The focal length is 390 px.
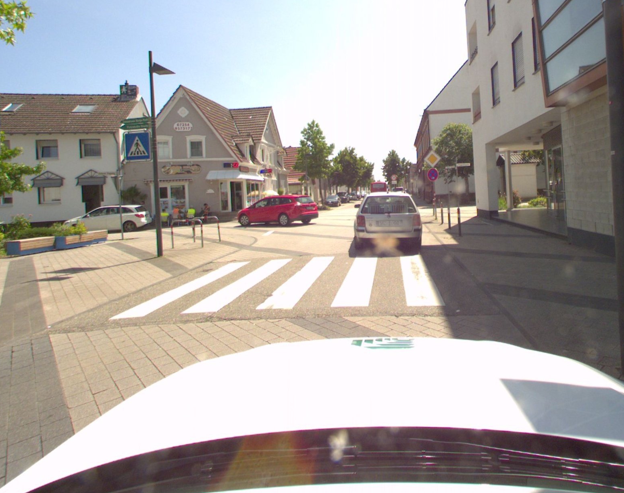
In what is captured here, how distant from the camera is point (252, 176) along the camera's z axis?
30221 millimetres

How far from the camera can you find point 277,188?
3765 cm

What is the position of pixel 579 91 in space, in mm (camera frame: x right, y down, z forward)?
(5210, -2950, 6597)

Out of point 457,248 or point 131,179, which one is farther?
point 131,179

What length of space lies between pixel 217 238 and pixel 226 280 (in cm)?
793

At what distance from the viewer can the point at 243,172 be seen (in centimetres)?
2919

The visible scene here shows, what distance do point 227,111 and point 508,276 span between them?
1261 inches

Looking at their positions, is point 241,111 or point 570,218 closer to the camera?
point 570,218

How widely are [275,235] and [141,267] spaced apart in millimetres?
5873

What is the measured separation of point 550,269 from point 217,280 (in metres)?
5.86

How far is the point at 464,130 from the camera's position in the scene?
29264 mm

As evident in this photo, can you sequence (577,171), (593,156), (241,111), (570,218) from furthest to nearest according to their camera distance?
(241,111), (570,218), (577,171), (593,156)

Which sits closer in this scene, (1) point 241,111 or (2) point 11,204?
(2) point 11,204

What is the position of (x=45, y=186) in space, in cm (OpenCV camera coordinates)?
(-1628, -392, 2718)

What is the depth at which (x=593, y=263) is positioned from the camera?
20.0ft

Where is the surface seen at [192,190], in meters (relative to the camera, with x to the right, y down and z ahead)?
(-8.03, -3.90, 28.30)

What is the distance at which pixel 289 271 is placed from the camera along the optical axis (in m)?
7.86

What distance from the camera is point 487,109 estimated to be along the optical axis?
14.2 m

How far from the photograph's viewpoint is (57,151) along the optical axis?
27158 millimetres

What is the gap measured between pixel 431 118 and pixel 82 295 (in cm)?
3620

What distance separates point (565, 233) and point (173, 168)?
2512 centimetres

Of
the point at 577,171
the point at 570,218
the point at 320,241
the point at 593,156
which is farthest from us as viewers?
the point at 320,241

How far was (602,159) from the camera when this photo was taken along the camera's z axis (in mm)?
6470
